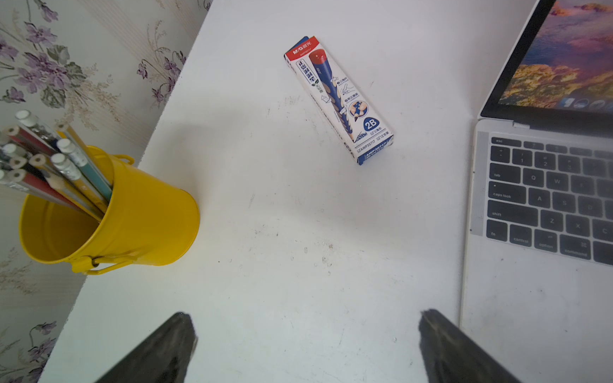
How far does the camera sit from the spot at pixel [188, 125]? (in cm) 34.7 cm.
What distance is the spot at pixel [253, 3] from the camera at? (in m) 0.398 m.
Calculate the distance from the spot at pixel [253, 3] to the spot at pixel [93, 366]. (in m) Close to 0.523 m.
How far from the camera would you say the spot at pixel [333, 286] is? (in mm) Depth: 246 mm.
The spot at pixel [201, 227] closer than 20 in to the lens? yes
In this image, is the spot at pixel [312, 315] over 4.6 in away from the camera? yes
